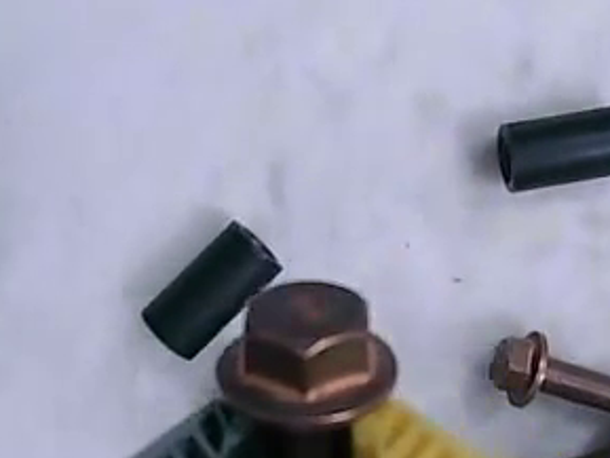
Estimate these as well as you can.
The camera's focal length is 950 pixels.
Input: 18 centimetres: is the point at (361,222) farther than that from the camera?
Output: yes
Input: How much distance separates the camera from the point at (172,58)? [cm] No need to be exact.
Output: Looks like 25 centimetres.
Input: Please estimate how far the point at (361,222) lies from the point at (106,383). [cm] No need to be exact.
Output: Best guess: 8 centimetres.
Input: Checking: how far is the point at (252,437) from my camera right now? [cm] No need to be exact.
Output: 11 centimetres or so.
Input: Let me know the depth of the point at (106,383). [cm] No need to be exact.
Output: It's about 26 centimetres away.
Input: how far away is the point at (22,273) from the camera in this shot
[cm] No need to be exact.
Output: That's 25 centimetres.
